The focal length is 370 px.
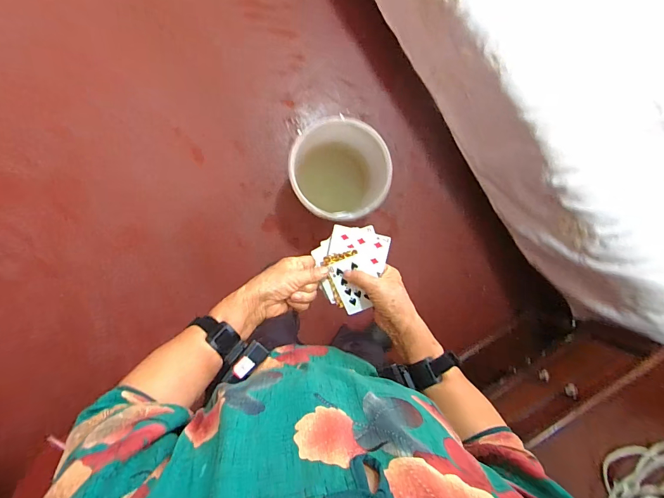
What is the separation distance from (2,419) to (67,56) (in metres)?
1.271

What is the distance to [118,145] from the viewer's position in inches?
50.58

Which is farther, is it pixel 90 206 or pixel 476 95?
pixel 90 206

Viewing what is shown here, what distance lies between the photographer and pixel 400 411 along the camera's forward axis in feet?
1.133

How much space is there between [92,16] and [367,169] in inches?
40.92

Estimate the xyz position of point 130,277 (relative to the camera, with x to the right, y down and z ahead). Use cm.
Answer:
(-70.5, 9.9, 128.8)

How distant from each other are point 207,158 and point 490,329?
1.240m

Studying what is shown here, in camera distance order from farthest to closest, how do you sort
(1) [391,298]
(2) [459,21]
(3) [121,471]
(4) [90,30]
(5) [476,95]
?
1. (4) [90,30]
2. (5) [476,95]
3. (2) [459,21]
4. (1) [391,298]
5. (3) [121,471]

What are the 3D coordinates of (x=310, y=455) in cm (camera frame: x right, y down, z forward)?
(-1.6, 15.4, 27.5)

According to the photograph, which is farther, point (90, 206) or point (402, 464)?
point (90, 206)

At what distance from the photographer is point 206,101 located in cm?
129.5

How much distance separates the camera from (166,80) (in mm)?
1272

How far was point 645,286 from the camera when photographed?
918mm

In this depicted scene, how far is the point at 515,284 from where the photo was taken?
1.381 meters

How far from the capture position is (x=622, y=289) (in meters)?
0.975

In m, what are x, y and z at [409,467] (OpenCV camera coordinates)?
(0.057, 0.161, 0.272)

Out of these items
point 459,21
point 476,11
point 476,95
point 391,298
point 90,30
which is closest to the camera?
point 391,298

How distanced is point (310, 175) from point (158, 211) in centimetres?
57.9

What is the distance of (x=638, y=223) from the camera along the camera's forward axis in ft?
3.665

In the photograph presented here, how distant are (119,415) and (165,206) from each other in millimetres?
1089

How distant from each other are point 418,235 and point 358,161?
559mm

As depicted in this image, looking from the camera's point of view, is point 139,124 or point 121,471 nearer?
point 121,471

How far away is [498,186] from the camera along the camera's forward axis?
45.93 inches
